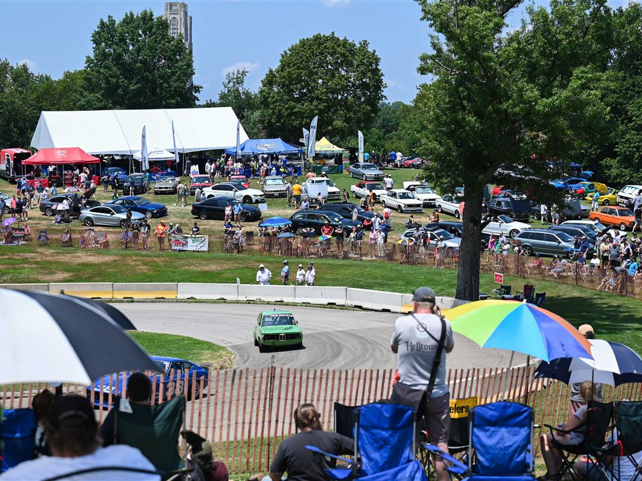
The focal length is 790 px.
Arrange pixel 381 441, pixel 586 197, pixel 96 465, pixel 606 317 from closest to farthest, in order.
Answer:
pixel 96 465 < pixel 381 441 < pixel 606 317 < pixel 586 197

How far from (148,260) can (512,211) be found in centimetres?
2277

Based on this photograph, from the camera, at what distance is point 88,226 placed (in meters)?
47.4

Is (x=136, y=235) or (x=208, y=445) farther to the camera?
(x=136, y=235)

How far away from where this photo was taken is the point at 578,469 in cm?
917

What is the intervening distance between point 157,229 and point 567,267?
21087mm

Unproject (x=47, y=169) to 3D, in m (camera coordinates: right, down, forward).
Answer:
(-22.09, -5.79, 64.26)

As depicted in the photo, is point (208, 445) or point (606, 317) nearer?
point (208, 445)

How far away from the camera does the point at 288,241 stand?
40.3 m

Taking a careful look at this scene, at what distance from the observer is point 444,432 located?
8277mm

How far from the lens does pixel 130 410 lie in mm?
7404

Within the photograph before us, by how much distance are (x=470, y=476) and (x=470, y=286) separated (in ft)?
73.1

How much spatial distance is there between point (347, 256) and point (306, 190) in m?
15.5

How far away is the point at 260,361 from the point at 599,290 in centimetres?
1677

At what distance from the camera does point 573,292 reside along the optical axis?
33.3 metres

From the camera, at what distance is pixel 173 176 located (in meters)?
60.8

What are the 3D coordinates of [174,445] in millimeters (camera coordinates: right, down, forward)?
(-1409, 1972, 7641)

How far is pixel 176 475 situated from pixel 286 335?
1754cm

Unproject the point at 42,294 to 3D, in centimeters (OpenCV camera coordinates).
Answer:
(-220, 43, 628)

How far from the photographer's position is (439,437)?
27.1 feet

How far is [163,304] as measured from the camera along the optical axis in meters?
33.6

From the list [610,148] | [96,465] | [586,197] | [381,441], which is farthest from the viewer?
[610,148]

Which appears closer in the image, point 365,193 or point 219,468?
point 219,468
